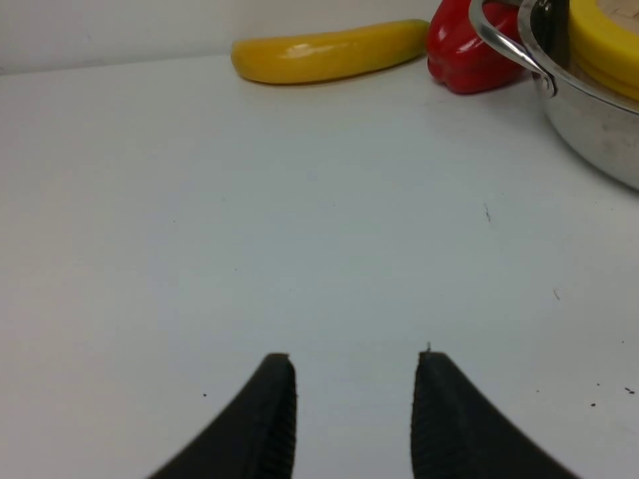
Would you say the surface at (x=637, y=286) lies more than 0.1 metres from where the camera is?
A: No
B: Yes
B
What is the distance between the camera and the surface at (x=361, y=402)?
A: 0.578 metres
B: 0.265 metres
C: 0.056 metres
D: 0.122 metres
B
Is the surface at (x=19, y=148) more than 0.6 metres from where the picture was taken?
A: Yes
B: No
B
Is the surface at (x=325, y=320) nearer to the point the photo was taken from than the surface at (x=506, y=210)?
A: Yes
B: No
A
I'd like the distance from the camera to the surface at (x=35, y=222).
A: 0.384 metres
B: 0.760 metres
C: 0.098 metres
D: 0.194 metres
A
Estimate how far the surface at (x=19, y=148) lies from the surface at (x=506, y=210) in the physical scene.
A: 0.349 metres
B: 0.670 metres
A
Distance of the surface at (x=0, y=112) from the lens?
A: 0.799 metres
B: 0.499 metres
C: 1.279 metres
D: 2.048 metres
B
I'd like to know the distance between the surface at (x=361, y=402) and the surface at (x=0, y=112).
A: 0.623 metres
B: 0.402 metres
B
